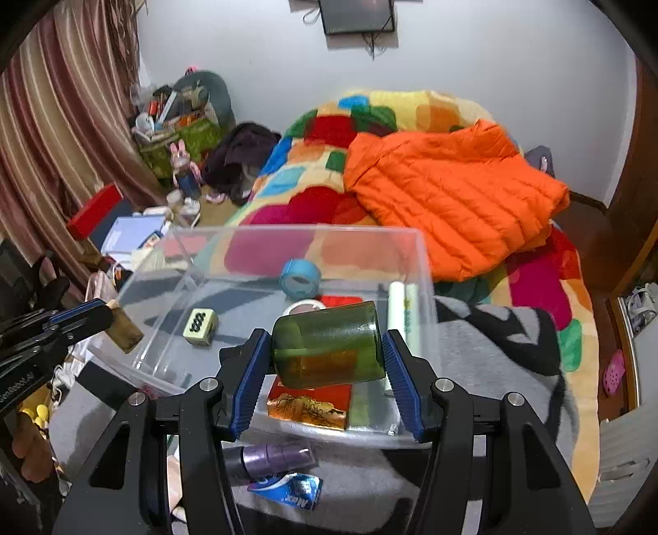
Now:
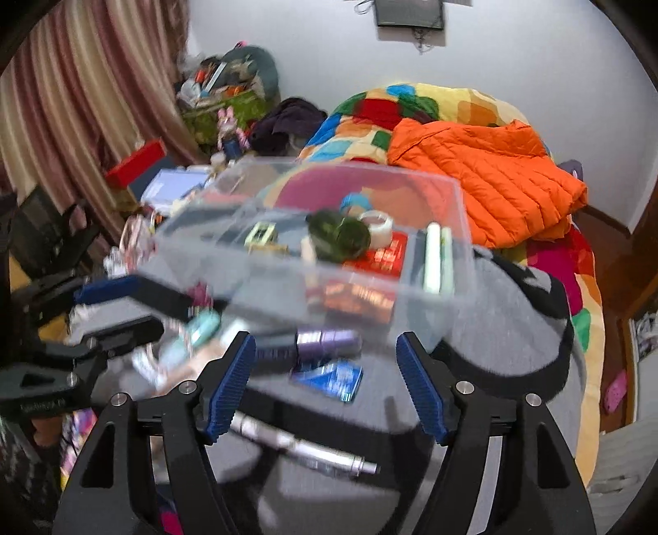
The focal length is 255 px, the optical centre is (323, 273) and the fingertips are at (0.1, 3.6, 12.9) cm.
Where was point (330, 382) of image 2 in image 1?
[288, 494]
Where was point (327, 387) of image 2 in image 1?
[286, 499]
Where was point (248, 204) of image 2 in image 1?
[188, 276]
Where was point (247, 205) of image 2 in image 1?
[187, 278]
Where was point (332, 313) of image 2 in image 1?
[278, 425]
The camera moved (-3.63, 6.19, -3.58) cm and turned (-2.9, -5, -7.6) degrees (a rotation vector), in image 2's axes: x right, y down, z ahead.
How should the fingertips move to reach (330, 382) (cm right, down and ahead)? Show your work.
In image 1: (288, 494)
Lens distortion: too large to triangulate
Depth ≈ 16.6 cm
Right of the camera ≈ 0.5 cm
Down from the camera ≈ 7.6 cm
Offset = (right, down, depth) − fingertips = (0.5, 7.6, 16.6) − (0.1, 3.6, 12.9) = (0.4, 4.0, 3.7) cm
Would the fingertips close on that exact spot? no
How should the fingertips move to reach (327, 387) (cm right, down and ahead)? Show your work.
In image 1: (286, 499)
Lens distortion: too large to triangulate
Depth ≈ 16.4 cm
Right of the camera ≈ 0.3 cm
Down from the camera ≈ 7.9 cm
Offset = (right, down, depth) − fingertips = (0.3, 7.9, 16.4) − (0.1, 3.6, 12.9) = (0.2, 4.3, 3.5) cm
Would the fingertips close on that exact spot? no
